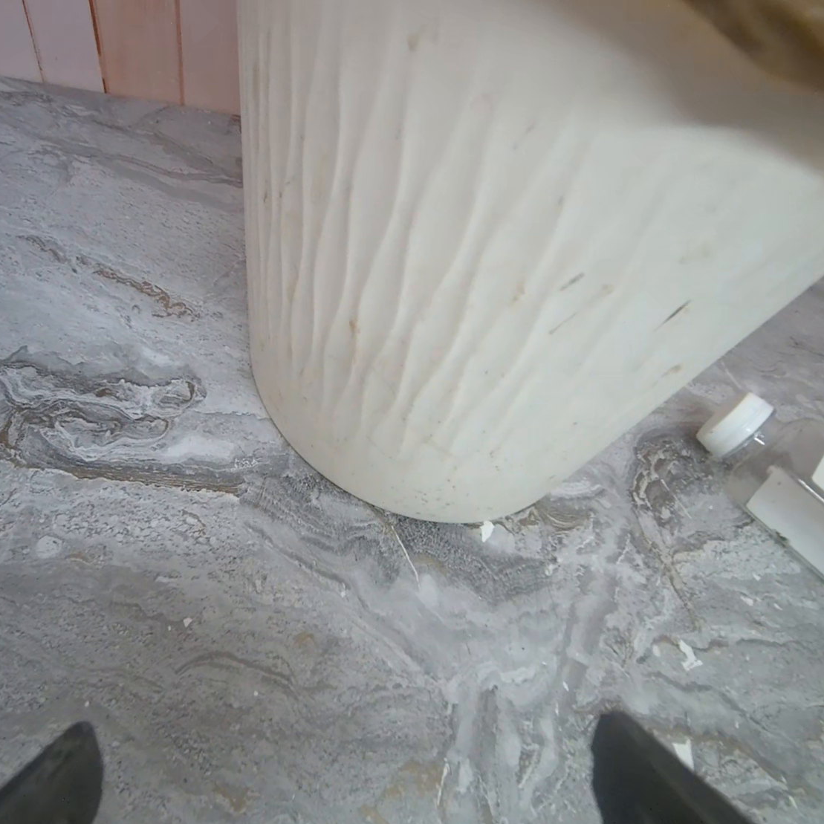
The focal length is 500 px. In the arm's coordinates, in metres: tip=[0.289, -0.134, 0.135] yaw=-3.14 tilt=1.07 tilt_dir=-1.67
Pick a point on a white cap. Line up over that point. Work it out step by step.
White cap: at (735, 422)
Spot straight below the gripper: (281, 790)
Offset right in the picture ~ 0.264 m
Offset up in the picture ~ 0.180 m
Picture right, in the arm's axes = (cos(yaw), sin(yaw)) = (cos(-3.14), sin(-3.14)) = (-1.000, -0.002)
Picture up, in the arm's axes = (-sin(yaw), cos(yaw)) = (0.002, -1.000)
Move = offset right * picture right + offset up * picture up = 0.264 * (-1.000, -0.002) + 0.180 * (0.002, -1.000) = (-0.264, -0.181) m
New position = tip + move = (0.289, -0.134) + (-0.264, -0.181) = (0.025, -0.315) m
Length of the move = sqrt((-0.264)**2 + (-0.181)**2) = 0.320 m
Lined up to begin with (within 0.02 m)? 0.320 >= 0.02, so no
